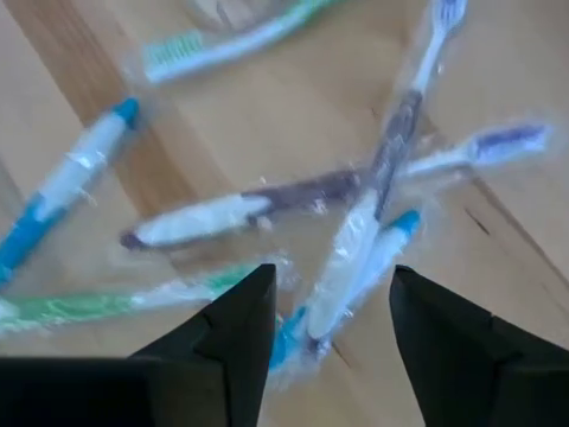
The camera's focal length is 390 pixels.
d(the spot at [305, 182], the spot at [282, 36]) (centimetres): 7.2
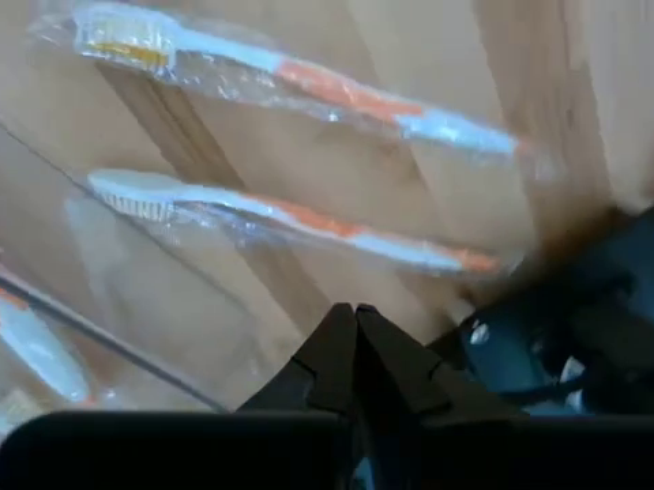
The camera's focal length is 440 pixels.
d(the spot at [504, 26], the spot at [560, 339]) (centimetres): 14.6
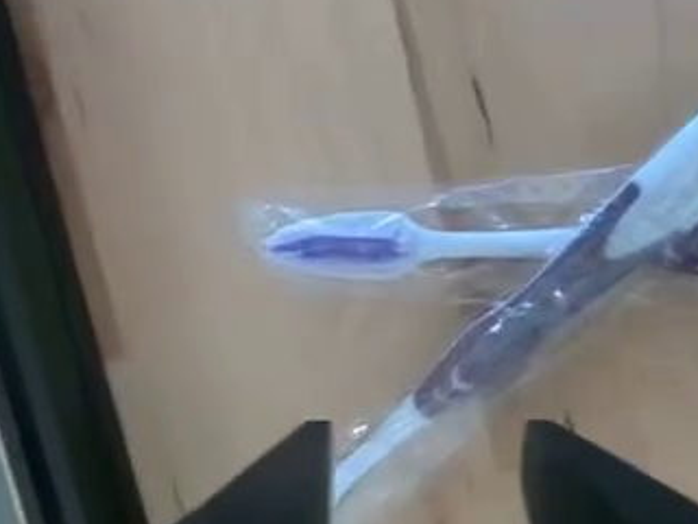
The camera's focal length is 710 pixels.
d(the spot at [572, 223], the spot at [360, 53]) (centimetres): 5.5
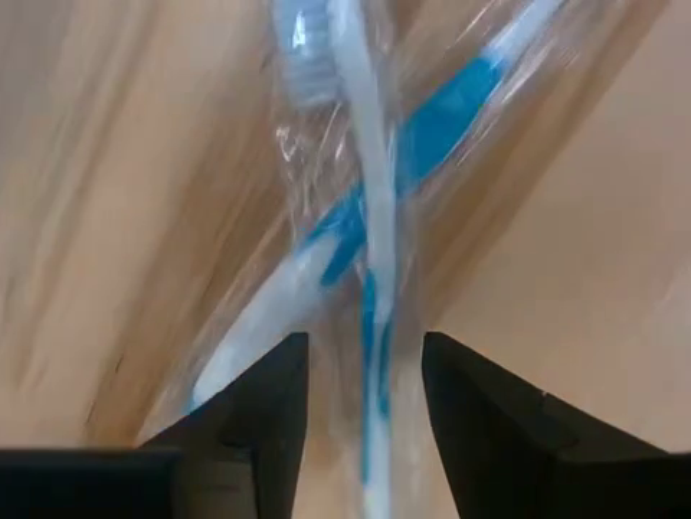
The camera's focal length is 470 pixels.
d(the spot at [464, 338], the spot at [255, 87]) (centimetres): 7.8
